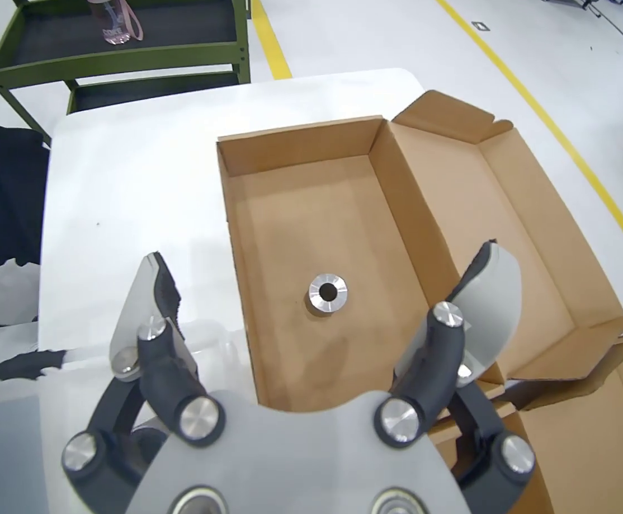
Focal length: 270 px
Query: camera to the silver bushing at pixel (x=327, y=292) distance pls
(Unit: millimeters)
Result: 265 millimeters
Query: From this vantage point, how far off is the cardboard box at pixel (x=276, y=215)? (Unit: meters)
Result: 0.337 meters
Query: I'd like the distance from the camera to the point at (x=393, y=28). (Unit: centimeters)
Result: 143.9 centimeters
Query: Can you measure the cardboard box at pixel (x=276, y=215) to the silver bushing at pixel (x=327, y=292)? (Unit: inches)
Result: 5.1 inches
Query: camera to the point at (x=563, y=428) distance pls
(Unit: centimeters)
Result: 23.3 centimeters
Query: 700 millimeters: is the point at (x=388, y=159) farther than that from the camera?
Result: No
